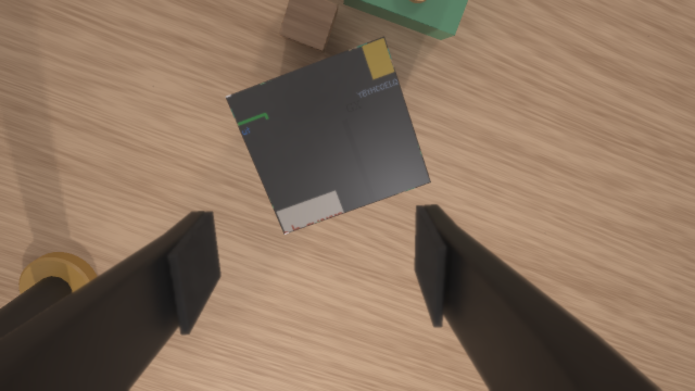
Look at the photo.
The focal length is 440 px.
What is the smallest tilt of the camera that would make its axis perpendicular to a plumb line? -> 75°
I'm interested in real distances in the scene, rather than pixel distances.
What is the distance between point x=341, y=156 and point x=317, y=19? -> 23 cm
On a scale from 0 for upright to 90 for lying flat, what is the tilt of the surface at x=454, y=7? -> 90°
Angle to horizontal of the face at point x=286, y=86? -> 0°
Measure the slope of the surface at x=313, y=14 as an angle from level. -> 0°
